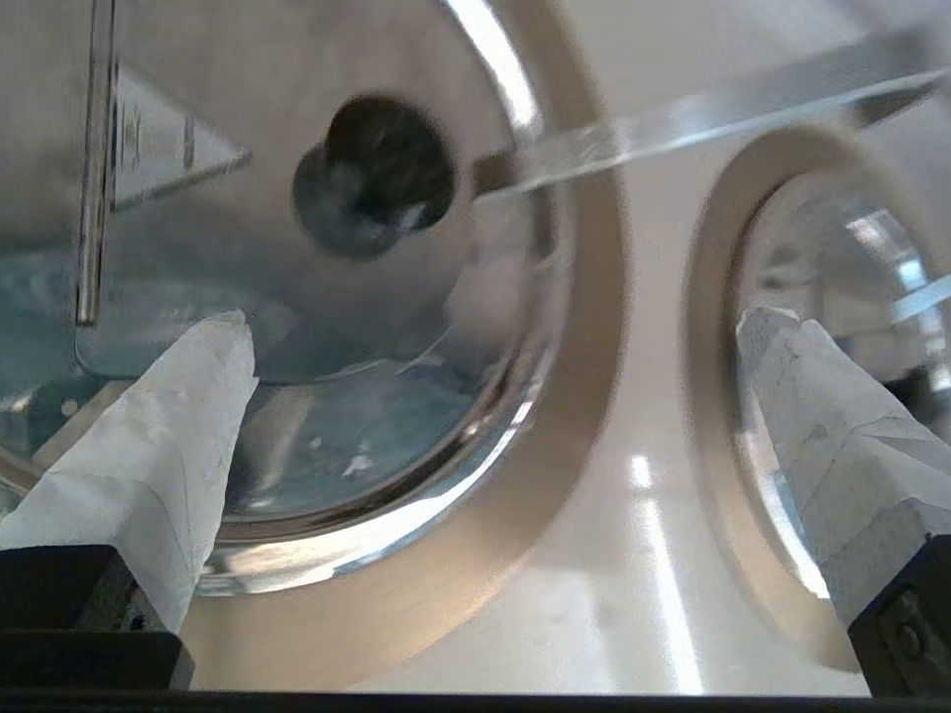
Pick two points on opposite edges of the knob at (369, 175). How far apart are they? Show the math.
Real size: about 5.5 cm
Opposite edges: (298, 219), (438, 134)
Apparent size = sqrt((438 - 298)^2 + (219 - 134)^2) = 164 px
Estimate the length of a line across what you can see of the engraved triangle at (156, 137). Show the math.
Real size: about 3.3 cm
Opposite edges: (113, 137), (226, 138)
Apparent size = sqrt((226 - 113)^2 + (138 - 137)^2) = 113 px
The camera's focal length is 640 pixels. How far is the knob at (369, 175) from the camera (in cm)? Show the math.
Depth = focal length * real size / apparent size = 640 * 5.5 / 164 = 21.5 cm
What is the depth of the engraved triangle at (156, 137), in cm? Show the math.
Depth = focal length * real size / apparent size = 640 * 3.3 / 113 = 18.7 cm
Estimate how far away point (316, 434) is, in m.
0.208
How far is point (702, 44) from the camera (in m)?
0.352
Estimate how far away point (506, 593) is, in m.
0.258
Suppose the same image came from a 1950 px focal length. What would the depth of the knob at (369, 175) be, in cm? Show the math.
Depth = focal length * real size / apparent size = 1950 * 5.5 / 164 = 65.4 cm
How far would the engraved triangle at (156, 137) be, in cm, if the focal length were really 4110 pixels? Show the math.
Depth = focal length * real size / apparent size = 4110 * 3.3 / 113 = 120.0 cm
